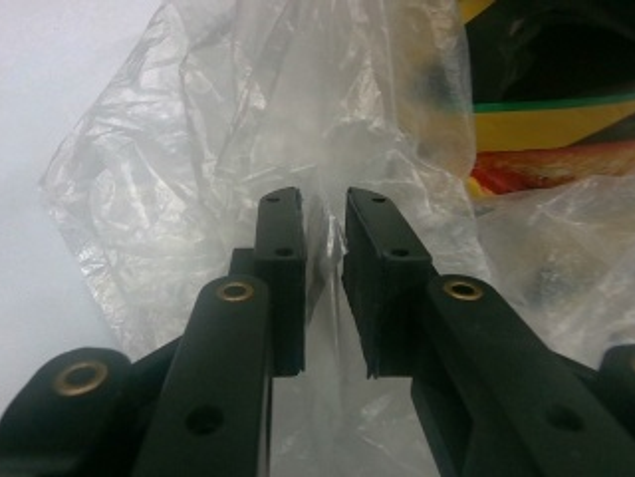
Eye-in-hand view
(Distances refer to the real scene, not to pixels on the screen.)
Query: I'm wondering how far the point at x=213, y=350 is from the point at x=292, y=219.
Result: 4.0 cm
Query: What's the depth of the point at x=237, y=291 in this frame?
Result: 7.6 cm
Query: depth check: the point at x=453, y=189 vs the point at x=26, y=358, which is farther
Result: The point at x=453, y=189
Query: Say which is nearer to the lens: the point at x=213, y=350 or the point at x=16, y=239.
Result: The point at x=213, y=350
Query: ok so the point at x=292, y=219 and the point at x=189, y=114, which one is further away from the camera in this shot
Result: The point at x=189, y=114
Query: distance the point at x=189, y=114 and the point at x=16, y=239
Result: 7.5 cm
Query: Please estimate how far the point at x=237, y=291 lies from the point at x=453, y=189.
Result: 9.9 cm
